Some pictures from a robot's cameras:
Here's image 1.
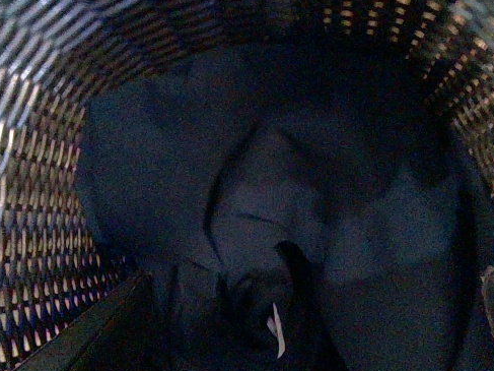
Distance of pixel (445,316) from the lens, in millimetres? 231 mm
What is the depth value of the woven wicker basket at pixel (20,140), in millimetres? 260 mm
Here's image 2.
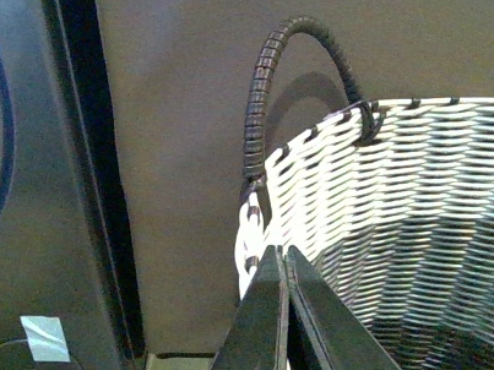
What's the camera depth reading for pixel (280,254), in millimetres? 97 mm
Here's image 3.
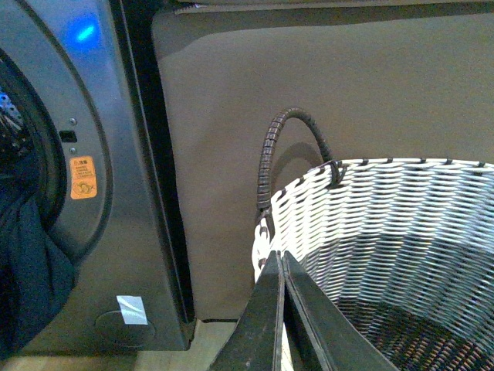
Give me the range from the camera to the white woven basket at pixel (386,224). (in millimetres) 448 mm
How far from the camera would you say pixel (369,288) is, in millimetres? 509 mm
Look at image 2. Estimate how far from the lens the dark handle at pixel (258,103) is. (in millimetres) 274 mm
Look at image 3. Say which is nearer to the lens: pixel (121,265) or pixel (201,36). Pixel (201,36)
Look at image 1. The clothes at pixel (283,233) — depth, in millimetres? 257 mm
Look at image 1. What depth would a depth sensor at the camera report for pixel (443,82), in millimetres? 257 mm
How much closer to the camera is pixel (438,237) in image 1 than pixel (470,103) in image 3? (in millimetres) 128 mm
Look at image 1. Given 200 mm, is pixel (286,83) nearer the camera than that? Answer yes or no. No
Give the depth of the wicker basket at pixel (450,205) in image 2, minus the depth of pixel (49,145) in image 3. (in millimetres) 70 mm
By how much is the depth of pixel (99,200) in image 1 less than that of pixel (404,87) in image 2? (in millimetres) 107 mm
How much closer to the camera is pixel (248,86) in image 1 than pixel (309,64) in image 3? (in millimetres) 79 mm
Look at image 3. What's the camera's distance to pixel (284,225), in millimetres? 333 mm
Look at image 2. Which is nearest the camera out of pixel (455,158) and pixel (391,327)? Pixel (455,158)
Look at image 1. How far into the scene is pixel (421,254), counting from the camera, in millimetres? 236 mm
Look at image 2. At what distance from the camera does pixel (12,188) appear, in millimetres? 432 mm
